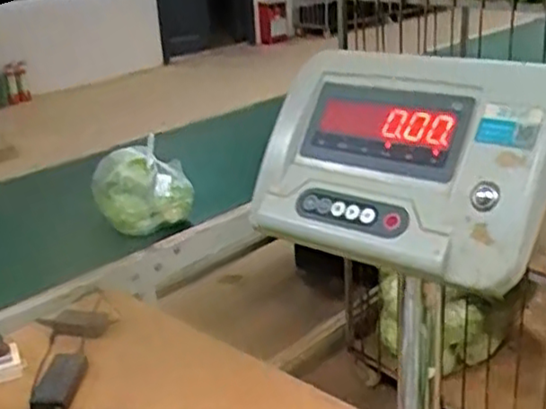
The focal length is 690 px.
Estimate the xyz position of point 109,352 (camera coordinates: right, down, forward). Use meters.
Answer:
(-0.288, 0.260, 1.223)

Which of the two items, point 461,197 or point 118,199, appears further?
point 118,199

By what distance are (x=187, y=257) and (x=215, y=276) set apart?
1075 millimetres

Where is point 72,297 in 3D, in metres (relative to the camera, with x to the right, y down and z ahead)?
(-0.395, 0.183, 1.370)

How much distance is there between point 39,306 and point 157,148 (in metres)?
0.61

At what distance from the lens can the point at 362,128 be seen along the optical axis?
21.73 inches

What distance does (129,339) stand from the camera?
1.25 metres

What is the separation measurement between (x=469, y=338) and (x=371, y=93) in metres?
1.54

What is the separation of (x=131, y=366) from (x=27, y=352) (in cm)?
24.7

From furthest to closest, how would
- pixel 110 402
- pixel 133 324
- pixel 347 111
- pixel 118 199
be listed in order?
pixel 118 199
pixel 133 324
pixel 110 402
pixel 347 111

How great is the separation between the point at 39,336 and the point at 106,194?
416 mm

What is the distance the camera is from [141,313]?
132.6cm

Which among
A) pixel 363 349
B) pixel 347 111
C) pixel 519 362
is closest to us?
pixel 347 111

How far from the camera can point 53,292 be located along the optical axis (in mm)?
1406

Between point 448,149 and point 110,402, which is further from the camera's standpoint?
point 110,402

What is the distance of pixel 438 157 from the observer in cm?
48.1

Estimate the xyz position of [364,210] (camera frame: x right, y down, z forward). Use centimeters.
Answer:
(6.5, 0.4, 49.2)

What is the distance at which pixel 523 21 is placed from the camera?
1.46m

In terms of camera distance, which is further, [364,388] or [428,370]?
[364,388]

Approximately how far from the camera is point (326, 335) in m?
2.29

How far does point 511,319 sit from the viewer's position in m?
1.96

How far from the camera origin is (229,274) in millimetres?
2721

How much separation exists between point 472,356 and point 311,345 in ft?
1.77
